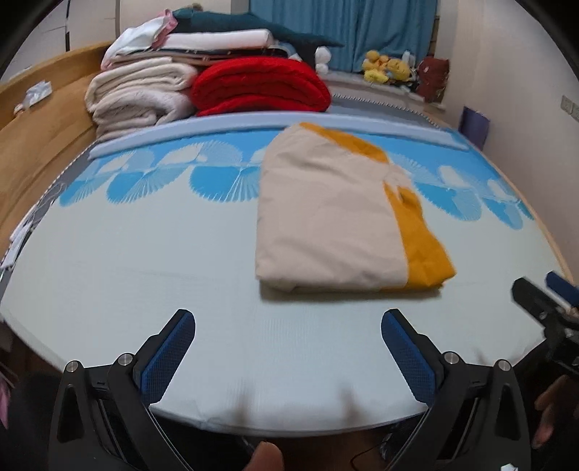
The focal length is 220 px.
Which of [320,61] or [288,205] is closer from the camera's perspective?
[288,205]

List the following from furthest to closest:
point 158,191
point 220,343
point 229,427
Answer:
1. point 158,191
2. point 220,343
3. point 229,427

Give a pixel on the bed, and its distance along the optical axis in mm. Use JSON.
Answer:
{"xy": [145, 272], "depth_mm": 325}

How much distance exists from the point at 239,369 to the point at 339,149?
42.3 cm

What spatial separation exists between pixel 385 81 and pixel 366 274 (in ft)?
4.710

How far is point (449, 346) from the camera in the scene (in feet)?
0.794

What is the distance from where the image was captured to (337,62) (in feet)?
4.658

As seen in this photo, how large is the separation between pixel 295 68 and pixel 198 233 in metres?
0.736

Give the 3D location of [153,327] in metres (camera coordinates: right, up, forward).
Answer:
(-0.196, -0.120, 0.265)

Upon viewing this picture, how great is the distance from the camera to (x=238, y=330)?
26.5 cm

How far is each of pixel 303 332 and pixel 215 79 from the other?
0.877 meters

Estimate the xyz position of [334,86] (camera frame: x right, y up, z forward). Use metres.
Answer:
(0.281, 0.973, 1.102)

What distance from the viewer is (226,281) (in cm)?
31.6

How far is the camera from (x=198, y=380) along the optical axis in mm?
218

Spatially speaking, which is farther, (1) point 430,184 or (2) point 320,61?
(2) point 320,61

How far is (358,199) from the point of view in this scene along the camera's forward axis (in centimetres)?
34.4

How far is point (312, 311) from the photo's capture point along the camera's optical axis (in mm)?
284

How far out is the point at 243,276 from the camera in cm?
31.9
